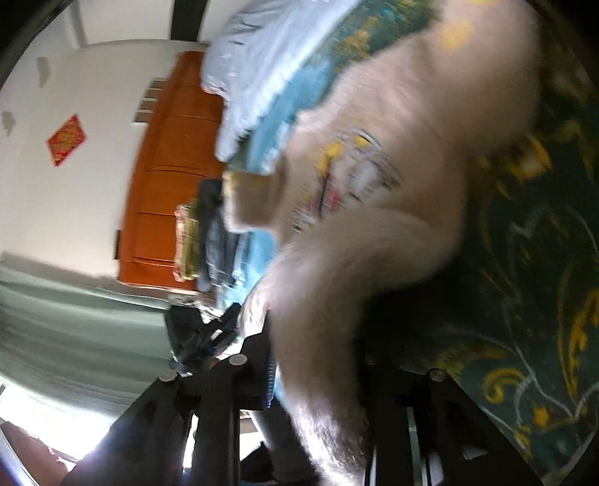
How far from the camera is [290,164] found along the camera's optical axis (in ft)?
1.04

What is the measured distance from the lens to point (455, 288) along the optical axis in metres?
0.11

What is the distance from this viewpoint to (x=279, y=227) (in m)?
0.33

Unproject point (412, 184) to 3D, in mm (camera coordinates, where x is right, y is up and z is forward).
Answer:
(72, 46, 127)

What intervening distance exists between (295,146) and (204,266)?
526 mm

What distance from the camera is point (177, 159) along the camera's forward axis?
111.3cm

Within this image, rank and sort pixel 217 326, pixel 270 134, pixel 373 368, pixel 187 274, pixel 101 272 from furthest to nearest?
pixel 101 272, pixel 187 274, pixel 270 134, pixel 217 326, pixel 373 368

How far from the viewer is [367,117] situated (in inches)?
6.71

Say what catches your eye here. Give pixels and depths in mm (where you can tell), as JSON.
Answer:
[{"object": "green curtain", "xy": [74, 317]}, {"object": "garment", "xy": [393, 112], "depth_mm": 136}, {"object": "orange wooden cabinet", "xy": [169, 168], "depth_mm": 1101}]

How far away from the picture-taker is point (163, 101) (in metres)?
1.04

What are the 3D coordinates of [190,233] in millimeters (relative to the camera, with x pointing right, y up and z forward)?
(-346, 77, 682)

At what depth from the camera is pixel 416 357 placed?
131 millimetres

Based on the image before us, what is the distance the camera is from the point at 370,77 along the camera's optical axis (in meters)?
0.16

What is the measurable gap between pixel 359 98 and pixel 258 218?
0.23m

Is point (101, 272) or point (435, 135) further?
point (101, 272)

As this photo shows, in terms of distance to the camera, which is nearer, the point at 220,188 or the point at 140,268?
the point at 220,188

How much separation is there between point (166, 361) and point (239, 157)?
131.5 cm

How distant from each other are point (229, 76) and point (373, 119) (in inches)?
39.79
